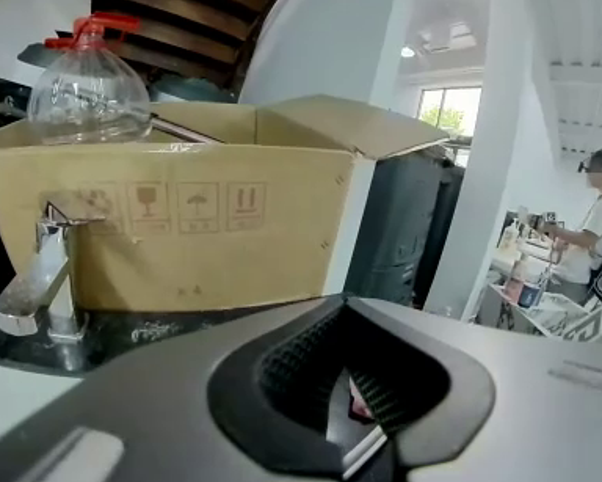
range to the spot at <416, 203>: 96.9 cm
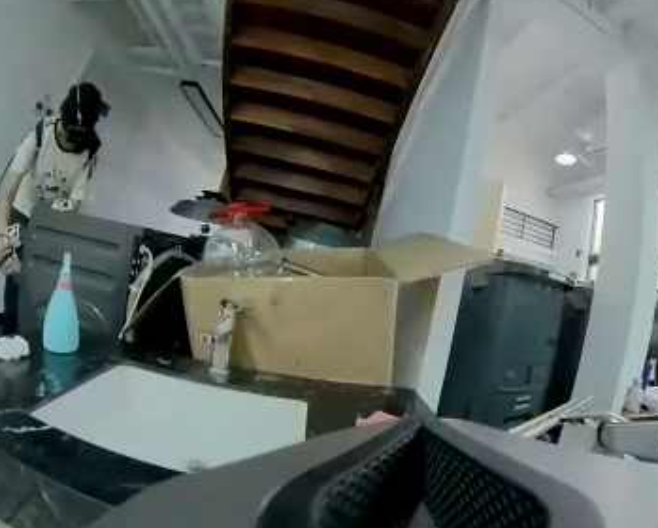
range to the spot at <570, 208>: 496.5 cm
